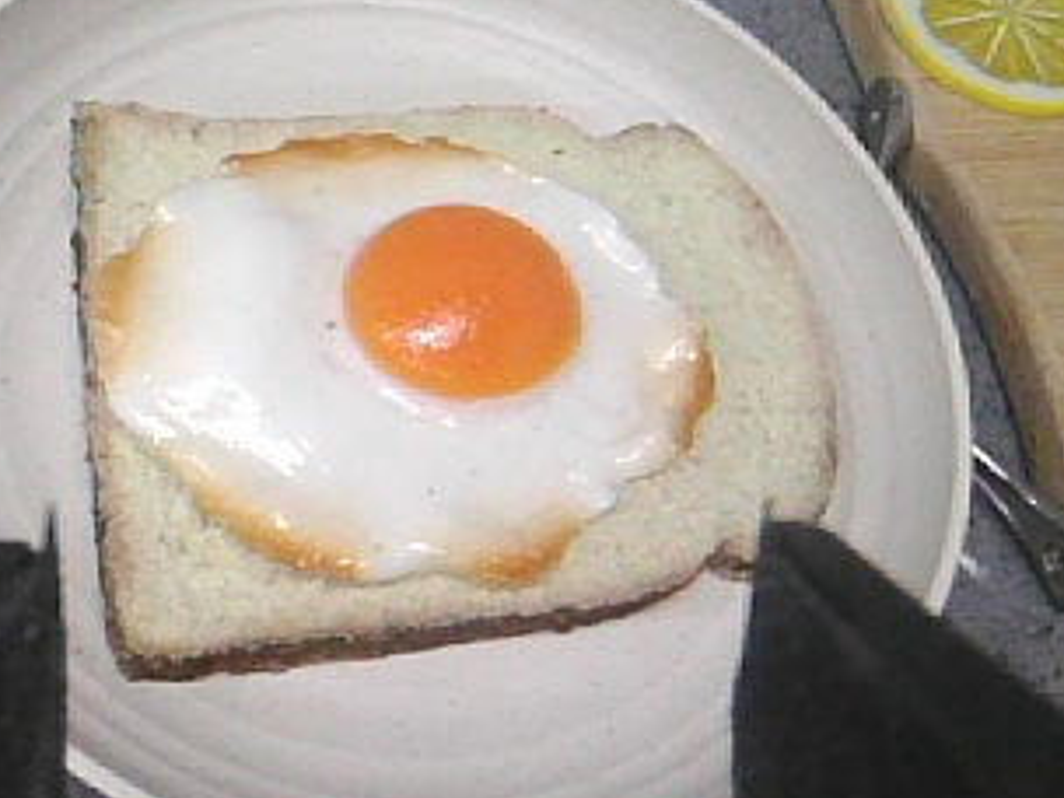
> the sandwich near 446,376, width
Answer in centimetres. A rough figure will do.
14cm
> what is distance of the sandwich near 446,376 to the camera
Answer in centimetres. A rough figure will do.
29cm
